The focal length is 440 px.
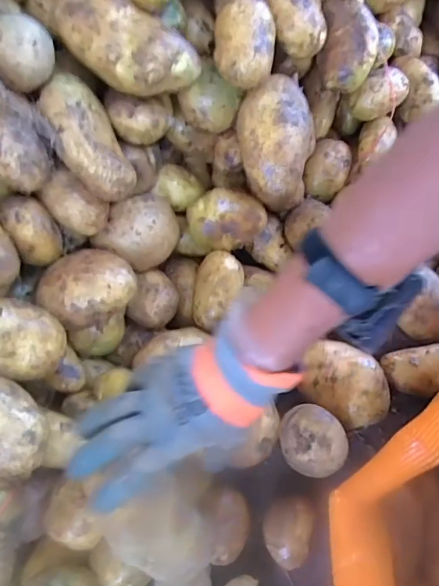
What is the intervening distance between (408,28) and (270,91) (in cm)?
30.0

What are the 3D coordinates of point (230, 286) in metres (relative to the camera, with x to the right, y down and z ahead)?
(0.017, -0.004, 0.542)

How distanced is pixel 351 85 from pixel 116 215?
0.32m

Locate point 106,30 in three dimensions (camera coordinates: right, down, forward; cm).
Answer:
(-9.4, -22.7, 44.9)

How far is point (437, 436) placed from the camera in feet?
1.08

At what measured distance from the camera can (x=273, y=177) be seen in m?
0.51

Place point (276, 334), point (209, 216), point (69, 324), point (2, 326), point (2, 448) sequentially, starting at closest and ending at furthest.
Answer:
1. point (276, 334)
2. point (2, 448)
3. point (2, 326)
4. point (69, 324)
5. point (209, 216)

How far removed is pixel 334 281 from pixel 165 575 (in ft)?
1.03

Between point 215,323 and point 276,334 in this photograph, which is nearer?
point 276,334

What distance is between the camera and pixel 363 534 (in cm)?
29.6

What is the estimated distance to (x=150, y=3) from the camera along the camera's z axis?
0.48m

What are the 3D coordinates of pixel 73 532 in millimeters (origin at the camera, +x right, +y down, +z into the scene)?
(-136, 229, 417)

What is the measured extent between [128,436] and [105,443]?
0.02 m

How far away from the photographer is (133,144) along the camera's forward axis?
0.51 metres

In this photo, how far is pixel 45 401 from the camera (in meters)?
0.53

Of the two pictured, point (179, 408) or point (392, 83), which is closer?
point (179, 408)

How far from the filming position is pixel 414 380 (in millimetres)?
489

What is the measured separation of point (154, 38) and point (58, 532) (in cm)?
46.5

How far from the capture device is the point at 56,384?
513 mm

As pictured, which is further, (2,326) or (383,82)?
(383,82)

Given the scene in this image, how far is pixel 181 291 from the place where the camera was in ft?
1.96

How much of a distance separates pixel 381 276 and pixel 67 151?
1.077ft

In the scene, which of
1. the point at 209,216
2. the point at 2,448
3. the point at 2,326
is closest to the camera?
the point at 2,448
